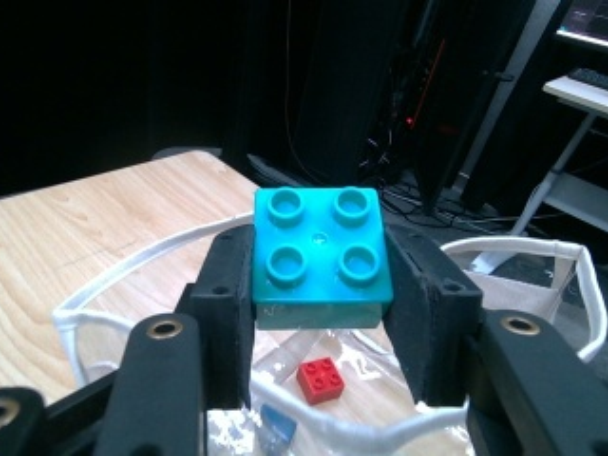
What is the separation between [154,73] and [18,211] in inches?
43.24

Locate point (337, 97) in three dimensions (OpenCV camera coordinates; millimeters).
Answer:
(124, -492, 1569)

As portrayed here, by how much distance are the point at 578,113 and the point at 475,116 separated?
1.607 ft

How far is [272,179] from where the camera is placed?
1.853m

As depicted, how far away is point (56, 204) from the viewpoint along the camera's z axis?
1.655 ft

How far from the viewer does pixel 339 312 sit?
0.096 m

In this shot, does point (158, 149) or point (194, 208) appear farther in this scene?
point (158, 149)

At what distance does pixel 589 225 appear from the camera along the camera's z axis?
74.98 inches

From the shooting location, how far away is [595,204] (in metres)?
1.711

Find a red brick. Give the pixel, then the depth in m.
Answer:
(320,379), 0.359 m

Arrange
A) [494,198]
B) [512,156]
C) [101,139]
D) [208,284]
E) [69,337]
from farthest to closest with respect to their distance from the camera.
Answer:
1. [494,198]
2. [512,156]
3. [101,139]
4. [69,337]
5. [208,284]

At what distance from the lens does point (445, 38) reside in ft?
6.196

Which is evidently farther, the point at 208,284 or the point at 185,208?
the point at 185,208

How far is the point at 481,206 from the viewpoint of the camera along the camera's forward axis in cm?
210.8

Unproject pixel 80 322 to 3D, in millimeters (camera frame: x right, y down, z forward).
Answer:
(-120, 51, 216)

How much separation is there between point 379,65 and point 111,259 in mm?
1261

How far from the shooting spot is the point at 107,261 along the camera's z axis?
1.461ft

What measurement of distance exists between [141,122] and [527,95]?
157.3cm
